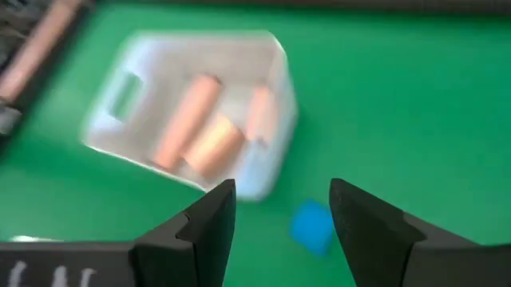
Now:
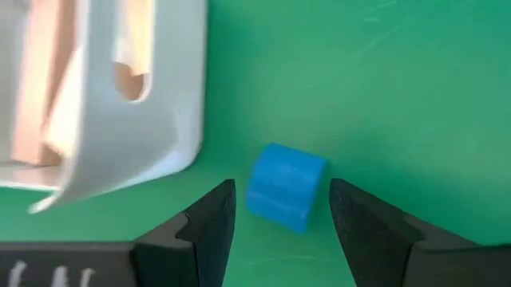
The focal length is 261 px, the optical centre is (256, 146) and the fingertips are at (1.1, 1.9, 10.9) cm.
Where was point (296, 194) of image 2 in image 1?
[319, 230]
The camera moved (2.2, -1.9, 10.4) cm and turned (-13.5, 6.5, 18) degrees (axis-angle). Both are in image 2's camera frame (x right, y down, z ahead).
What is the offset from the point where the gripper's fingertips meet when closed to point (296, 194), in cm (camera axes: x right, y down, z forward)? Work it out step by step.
Match in image 1: (319, 230)
Lens distortion: small
Corrected for the turn = (319, 230) rotated by (13.5, -6.5, -18) degrees = (299, 148)
Parallax in y = 148 − 194 = -46 px
Pixels from centre = 148 − 146 = 2 px
Depth = (focal length × move down − pixels from centre × move ahead) ÷ parallax = (261 × (-1.9) − 2 × 10.4) ÷ (-46) = (-495.9 − 20.8) ÷ (-46) = -516.7 ÷ (-46) = 11.2 cm
Right of the camera = (x − centre x) × depth ÷ focal length = (296 − 256) × 11.2 ÷ 261 = 1.7 cm
Down from the camera = (y − centre y) × depth ÷ focal length = (194 − 146) × 11.2 ÷ 261 = 2.1 cm
Offset = (right, down, depth) − fingertips = (1.7, 2.1, 11.2) − (1.1, 1.9, 10.9) = (0.6, 0.2, 0.3) cm
Between the fingers? yes
